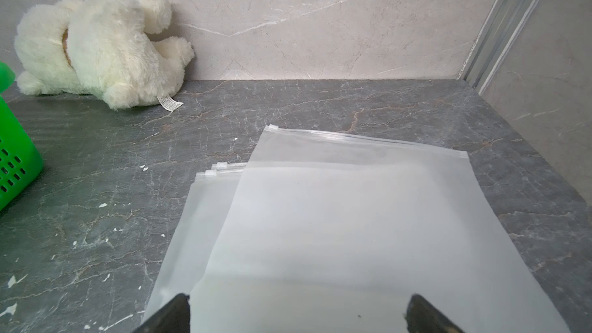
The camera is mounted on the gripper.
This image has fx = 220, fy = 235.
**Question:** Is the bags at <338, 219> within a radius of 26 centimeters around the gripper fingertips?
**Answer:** Yep.

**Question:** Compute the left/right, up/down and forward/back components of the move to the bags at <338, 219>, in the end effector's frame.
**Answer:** 3.2 centimeters to the right; 3.3 centimeters down; 10.0 centimeters forward.

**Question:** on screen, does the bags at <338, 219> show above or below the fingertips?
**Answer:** Above.

